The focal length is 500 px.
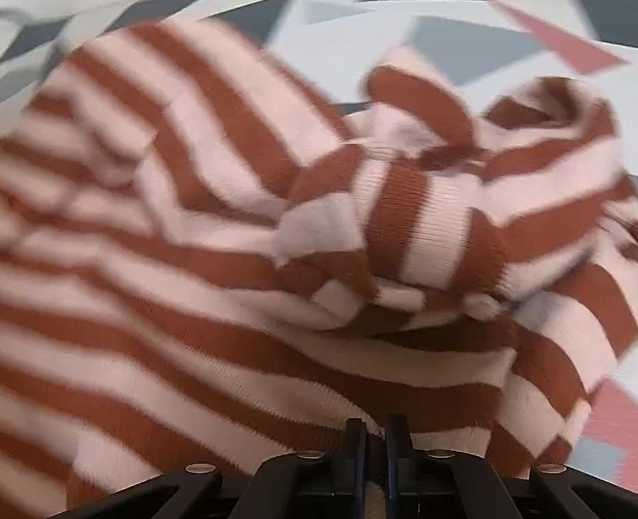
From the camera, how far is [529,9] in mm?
365

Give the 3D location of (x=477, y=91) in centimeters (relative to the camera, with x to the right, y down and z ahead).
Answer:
(9.6, -10.7, 29.7)

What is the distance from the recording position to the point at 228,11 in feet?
1.409

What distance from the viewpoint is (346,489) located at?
8.2cm

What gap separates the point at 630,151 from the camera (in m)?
0.249

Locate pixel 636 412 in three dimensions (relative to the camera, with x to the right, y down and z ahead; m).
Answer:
(0.123, 0.057, 0.164)

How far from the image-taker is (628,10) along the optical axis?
36.0 centimetres

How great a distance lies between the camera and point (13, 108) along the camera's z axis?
1.338 feet

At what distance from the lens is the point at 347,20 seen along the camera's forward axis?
37.9cm

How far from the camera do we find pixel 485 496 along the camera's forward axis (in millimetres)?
71

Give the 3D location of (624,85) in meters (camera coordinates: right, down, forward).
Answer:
(0.203, -0.125, 0.288)

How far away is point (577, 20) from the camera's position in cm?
35.1
